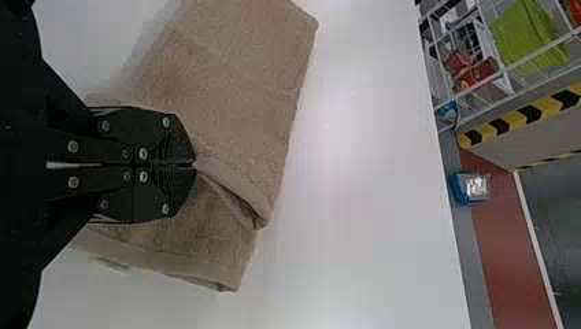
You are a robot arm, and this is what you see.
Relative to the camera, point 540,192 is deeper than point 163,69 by 262.3 centimetres.
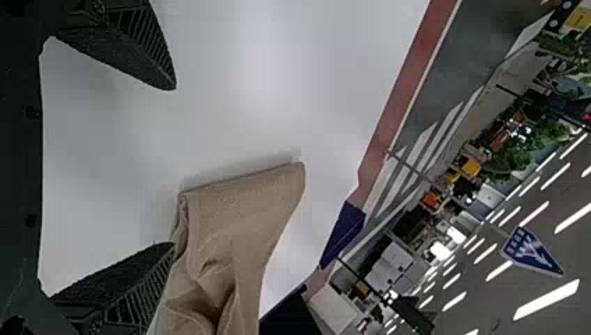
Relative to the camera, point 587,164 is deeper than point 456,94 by 254.0 centimetres.
